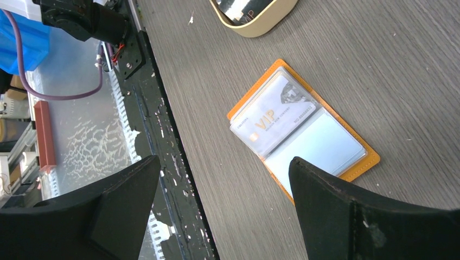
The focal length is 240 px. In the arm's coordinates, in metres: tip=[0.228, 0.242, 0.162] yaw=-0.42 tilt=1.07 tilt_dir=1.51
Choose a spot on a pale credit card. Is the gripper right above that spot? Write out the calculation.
Pale credit card: pixel (281, 106)
Where the gripper would land: (294, 158)
Gap right in the picture ≈ -0.005 m
Gap up in the picture ≈ 0.058 m
Picture right, in the arm's axes = (cos(yaw), sin(yaw)) = (cos(-0.42), sin(-0.42)) = (0.913, -0.408)
Picture up, in the arm's axes = (-sin(yaw), cos(yaw)) = (0.408, 0.913)
Move = gap right × picture right + gap up × picture up = -0.005 × (0.913, -0.408) + 0.058 × (0.408, 0.913) = (0.019, 0.055) m
Goal = tip + move = (0.228, 0.242) + (0.019, 0.055) = (0.247, 0.297) m
Distance to move = √(0.019² + 0.055²) = 0.058 m
Lined up (within 0.02 m)? 0.058 ≥ 0.02, so no
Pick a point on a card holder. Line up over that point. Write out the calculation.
Card holder: pixel (310, 135)
Where the gripper would land: (294, 158)
Gap right in the picture ≈ 0.024 m
Gap up in the picture ≈ 0.026 m
Picture right, in the arm's axes = (cos(yaw), sin(yaw)) = (cos(-0.42), sin(-0.42)) = (0.913, -0.408)
Picture up, in the arm's axes = (-sin(yaw), cos(yaw)) = (0.408, 0.913)
Move = gap right × picture right + gap up × picture up = 0.024 × (0.913, -0.408) + 0.026 × (0.408, 0.913) = (0.033, 0.014) m
Goal = tip + move = (0.228, 0.242) + (0.033, 0.014) = (0.261, 0.256) m
Distance to move = √(0.033² + 0.014²) = 0.036 m
Lined up before the move (within 0.02 m)? 0.036 ≥ 0.02, so no
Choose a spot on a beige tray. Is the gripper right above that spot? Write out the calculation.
Beige tray: pixel (257, 27)
Where the gripper would land: (294, 158)
Gap right in the picture ≈ -0.033 m
Gap up in the picture ≈ 0.162 m
Picture right, in the arm's axes = (cos(yaw), sin(yaw)) = (cos(-0.42), sin(-0.42)) = (0.913, -0.408)
Picture up, in the arm's axes = (-sin(yaw), cos(yaw)) = (0.408, 0.913)
Move = gap right × picture right + gap up × picture up = -0.033 × (0.913, -0.408) + 0.162 × (0.408, 0.913) = (0.036, 0.161) m
Goal = tip + move = (0.228, 0.242) + (0.036, 0.161) = (0.264, 0.403) m
Distance to move = √(0.036² + 0.161²) = 0.165 m
Lined up (within 0.02 m)? 0.165 ≥ 0.02, so no
